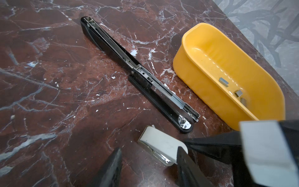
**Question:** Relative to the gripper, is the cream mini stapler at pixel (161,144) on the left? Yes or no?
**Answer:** no

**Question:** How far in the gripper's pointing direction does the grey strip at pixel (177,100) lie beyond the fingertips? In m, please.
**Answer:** It's 0.097 m.

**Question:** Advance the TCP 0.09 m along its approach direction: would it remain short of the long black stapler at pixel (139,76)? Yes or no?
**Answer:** yes

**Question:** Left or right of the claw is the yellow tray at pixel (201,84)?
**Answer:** Right for the yellow tray at pixel (201,84).

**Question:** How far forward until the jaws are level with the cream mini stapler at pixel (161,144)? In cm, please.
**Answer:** 3.0 cm in the pointing direction.

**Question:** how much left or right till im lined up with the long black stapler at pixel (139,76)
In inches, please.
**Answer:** Best guess: 0.6 in left.

